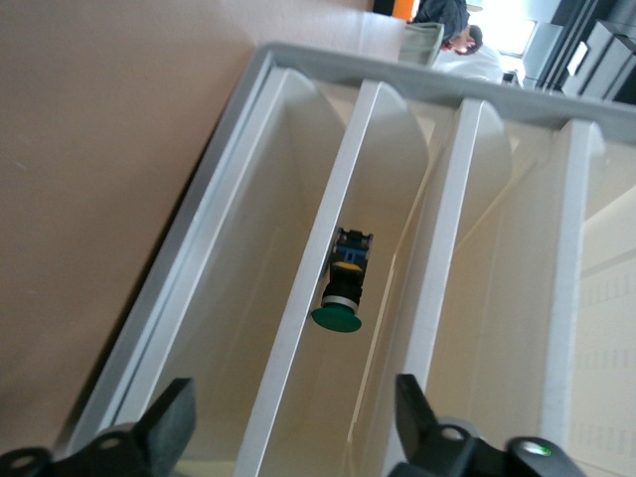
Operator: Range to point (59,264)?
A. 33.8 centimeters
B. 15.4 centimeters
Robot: B
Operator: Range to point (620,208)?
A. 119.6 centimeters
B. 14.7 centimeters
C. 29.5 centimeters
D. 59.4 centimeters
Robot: C
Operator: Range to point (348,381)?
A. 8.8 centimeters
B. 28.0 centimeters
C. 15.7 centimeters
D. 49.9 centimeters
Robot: D
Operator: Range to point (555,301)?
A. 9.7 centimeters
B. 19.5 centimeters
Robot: B
